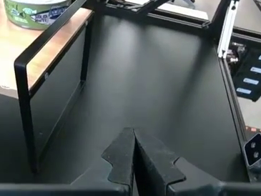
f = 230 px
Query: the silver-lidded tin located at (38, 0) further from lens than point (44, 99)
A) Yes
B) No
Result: B)
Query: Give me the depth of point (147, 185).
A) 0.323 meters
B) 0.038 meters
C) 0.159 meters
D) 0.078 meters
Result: D)
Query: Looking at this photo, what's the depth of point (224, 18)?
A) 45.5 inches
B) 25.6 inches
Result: B)
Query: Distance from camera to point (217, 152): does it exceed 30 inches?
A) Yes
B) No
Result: B)
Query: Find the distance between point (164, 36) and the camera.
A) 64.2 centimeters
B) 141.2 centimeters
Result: A)
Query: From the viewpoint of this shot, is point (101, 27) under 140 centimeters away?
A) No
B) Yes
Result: B)
